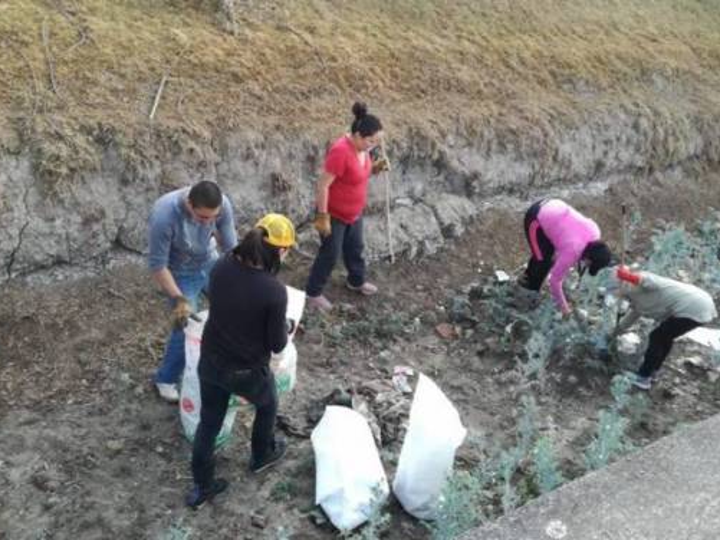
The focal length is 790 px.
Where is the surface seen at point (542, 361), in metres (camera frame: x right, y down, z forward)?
(1.12, 0.56, 4.78)

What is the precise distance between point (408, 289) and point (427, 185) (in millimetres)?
1010

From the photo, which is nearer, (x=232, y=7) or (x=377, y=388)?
(x=377, y=388)

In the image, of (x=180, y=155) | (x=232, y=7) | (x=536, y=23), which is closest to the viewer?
(x=180, y=155)

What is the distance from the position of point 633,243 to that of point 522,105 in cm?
161

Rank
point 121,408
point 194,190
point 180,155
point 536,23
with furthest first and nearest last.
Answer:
point 536,23
point 180,155
point 121,408
point 194,190

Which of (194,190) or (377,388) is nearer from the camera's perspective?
(194,190)

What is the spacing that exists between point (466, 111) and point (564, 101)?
4.02 feet

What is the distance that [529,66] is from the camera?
7363 millimetres

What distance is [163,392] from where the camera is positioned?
4.38m

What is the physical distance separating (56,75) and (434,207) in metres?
2.92

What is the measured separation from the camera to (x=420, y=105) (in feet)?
21.2

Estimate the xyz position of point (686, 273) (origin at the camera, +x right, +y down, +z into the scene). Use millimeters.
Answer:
(2608, 29, 6185)

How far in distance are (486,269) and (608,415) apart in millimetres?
2469

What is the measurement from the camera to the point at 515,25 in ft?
25.7

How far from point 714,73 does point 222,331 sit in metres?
7.35

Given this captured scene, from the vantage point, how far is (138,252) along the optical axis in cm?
517

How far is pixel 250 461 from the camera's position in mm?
4018

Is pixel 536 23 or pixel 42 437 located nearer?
pixel 42 437

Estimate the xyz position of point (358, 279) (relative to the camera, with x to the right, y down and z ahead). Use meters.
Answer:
(-0.01, 0.07, 5.55)

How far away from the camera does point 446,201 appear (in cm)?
643

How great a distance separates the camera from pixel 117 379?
453cm

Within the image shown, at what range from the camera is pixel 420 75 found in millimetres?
6699
